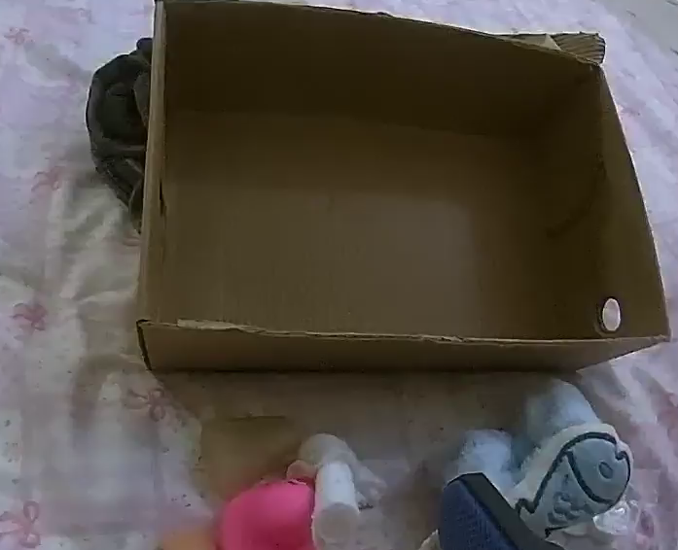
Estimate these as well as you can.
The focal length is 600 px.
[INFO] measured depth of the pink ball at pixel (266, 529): 9.3 in
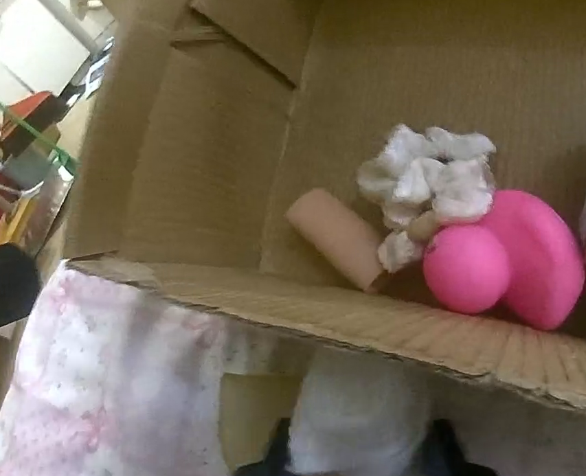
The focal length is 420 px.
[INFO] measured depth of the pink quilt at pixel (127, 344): 7.6 in
